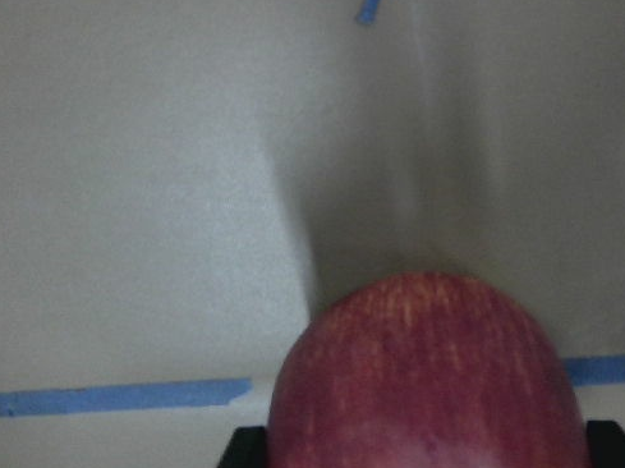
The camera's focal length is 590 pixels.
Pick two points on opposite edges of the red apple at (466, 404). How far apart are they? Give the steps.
Real span ≈ 7.7 cm
Opposite edges: (272, 404), (575, 404)
Apparent span = 575 - 272 = 303 px
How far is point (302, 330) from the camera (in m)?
0.169
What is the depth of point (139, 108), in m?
0.143
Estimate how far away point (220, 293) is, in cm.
16.5
